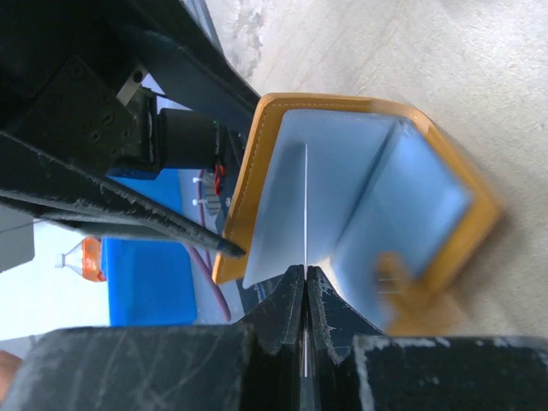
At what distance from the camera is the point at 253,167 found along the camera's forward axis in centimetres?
15.3

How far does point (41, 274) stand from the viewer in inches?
109.20

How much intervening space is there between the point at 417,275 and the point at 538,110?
3.05 inches

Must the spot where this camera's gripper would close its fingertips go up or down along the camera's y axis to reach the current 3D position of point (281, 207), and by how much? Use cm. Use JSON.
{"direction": "up", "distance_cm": 2.7}

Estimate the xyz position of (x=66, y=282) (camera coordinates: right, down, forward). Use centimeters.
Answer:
(-147.7, 55.0, 279.5)

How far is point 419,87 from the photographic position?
0.561 ft

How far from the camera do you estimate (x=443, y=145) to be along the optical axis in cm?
14.8

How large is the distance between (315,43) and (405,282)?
0.178 m

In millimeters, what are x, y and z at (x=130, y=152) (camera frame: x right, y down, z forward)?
(-126, -47, 343)

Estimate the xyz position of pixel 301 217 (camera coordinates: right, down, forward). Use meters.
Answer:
(0.014, 0.006, 0.176)

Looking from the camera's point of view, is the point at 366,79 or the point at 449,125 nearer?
the point at 449,125

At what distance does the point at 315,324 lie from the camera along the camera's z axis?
0.276ft

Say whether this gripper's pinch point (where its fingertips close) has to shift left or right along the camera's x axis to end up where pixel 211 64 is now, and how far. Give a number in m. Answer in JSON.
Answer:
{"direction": "left", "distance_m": 0.037}

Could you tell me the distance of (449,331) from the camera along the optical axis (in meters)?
0.157

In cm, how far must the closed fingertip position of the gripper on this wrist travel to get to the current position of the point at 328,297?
4.5

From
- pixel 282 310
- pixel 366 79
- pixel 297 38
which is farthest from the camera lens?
pixel 297 38

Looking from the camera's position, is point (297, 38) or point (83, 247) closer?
point (297, 38)

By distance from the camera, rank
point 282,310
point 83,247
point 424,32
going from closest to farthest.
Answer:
point 282,310 → point 424,32 → point 83,247

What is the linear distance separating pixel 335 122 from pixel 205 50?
0.056 meters

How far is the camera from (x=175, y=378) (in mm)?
31

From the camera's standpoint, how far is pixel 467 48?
0.146 m

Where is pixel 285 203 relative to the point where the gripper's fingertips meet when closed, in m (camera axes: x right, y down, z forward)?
(-0.008, -0.029, 0.021)

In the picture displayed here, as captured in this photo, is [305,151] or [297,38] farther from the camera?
[297,38]

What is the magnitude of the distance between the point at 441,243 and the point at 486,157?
0.126ft

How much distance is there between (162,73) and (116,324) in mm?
418

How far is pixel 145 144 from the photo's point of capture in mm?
356

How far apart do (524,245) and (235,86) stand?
125 millimetres
